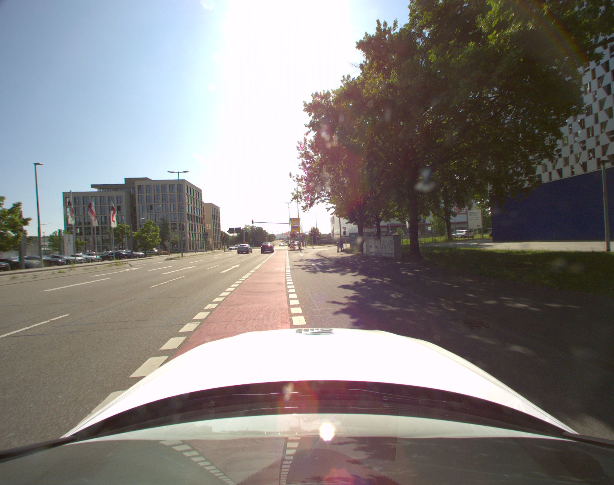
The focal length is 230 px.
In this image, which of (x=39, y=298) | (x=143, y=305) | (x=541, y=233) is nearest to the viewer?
(x=143, y=305)

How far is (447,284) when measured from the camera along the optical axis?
700 cm

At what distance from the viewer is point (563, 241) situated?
58.3 ft

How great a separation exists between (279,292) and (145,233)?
46137mm

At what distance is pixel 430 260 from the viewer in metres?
12.2

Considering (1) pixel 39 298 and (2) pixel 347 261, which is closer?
(1) pixel 39 298

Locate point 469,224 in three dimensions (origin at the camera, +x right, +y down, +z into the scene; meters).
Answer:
(21.47, -2.24, 31.14)

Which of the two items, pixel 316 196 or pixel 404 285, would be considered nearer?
pixel 404 285

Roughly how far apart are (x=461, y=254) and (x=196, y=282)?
14.4 metres

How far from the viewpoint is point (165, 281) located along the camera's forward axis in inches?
382

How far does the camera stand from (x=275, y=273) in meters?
11.4

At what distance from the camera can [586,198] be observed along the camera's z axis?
16461 mm

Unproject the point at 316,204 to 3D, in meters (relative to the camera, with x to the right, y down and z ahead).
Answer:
(0.61, -4.44, 28.47)

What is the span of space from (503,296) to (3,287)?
1693cm

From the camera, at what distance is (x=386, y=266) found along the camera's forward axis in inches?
478

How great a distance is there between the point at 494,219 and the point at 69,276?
111 feet

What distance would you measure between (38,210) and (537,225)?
4639 cm

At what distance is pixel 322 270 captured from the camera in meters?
12.4

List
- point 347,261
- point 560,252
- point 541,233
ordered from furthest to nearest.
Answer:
point 541,233
point 347,261
point 560,252

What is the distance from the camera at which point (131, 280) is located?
33.6ft

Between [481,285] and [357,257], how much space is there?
12.3m

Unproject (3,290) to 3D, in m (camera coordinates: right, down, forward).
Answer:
(-11.10, 1.77, 8.28)

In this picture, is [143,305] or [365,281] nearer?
[143,305]
